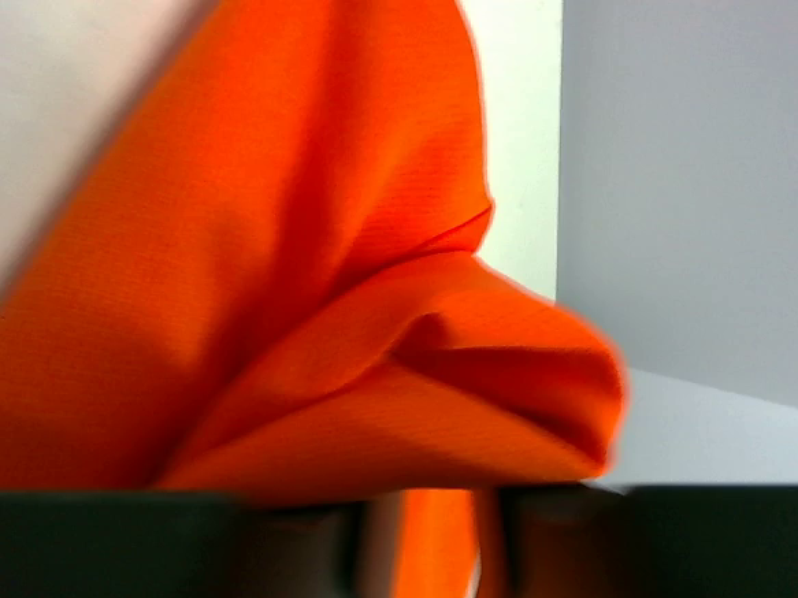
sideways alignment to the orange cloth @ <256, 314>: Left: 1.3in.
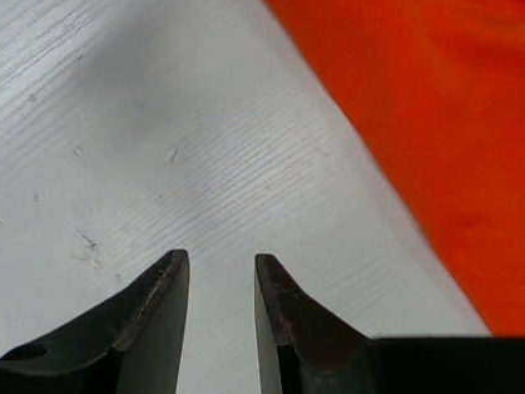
sideways alignment to the orange cloth @ <471, 29>: Right: 4.3in.
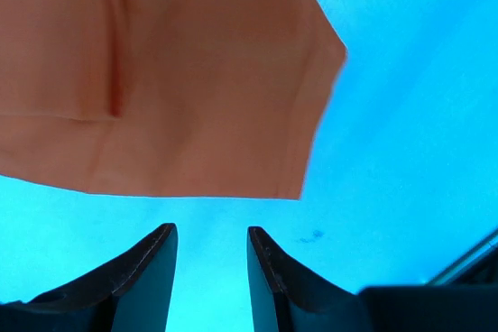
sideways alignment to the orange cloth @ <109, 82>: Left: 2.2in.
